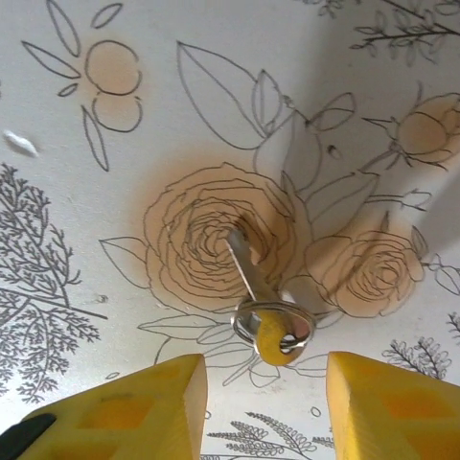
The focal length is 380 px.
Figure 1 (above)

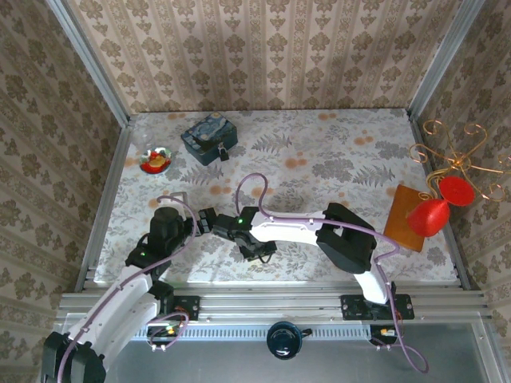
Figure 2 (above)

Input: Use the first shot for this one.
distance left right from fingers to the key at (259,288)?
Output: Left 0.2 centimeters
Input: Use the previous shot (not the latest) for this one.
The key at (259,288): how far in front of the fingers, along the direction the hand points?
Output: 0.8 centimeters
